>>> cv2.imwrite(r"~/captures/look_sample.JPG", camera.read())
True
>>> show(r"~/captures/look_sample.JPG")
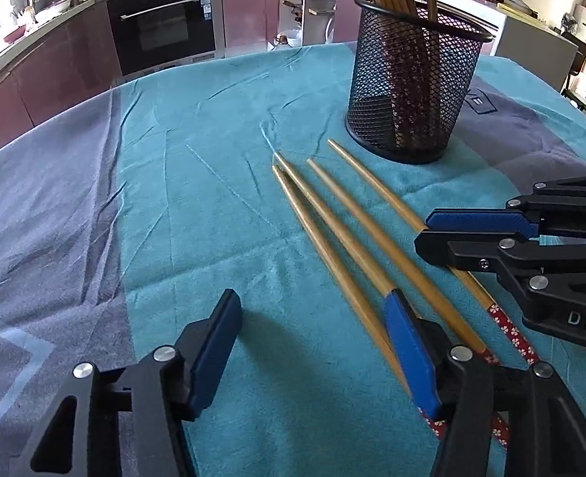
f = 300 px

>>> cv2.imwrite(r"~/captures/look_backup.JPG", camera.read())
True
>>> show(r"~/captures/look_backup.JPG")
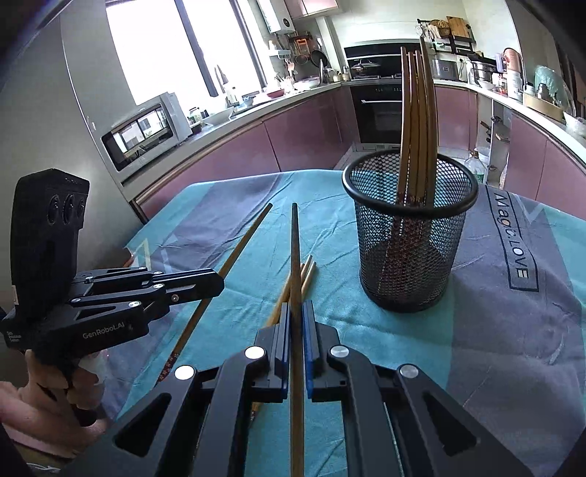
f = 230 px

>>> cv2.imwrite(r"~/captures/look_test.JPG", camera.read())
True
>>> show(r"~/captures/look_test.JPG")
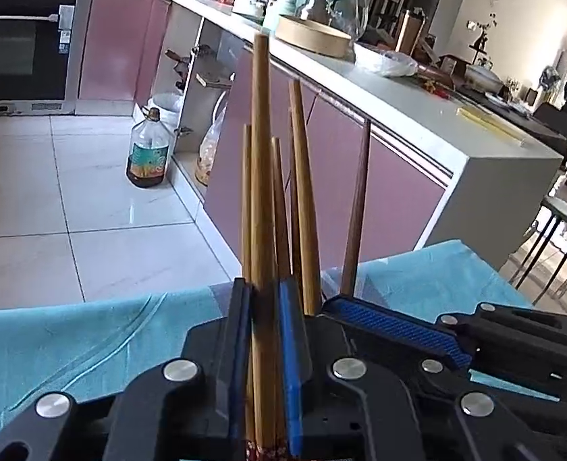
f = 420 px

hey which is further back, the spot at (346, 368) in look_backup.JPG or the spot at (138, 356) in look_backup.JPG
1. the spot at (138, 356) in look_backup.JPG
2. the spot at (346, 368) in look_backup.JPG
1
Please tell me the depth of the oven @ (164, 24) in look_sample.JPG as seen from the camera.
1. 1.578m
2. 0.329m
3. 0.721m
1
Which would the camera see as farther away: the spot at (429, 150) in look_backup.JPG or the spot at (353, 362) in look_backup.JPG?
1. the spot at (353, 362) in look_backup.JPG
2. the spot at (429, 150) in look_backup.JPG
2
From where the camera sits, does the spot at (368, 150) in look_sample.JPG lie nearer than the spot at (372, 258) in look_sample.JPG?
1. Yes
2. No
2
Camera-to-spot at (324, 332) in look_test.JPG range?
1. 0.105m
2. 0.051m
1
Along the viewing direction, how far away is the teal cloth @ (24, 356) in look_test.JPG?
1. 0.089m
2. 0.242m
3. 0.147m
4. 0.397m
2
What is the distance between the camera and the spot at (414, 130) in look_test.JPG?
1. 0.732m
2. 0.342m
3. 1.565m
1
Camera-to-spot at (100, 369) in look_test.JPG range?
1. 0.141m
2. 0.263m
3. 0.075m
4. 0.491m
2
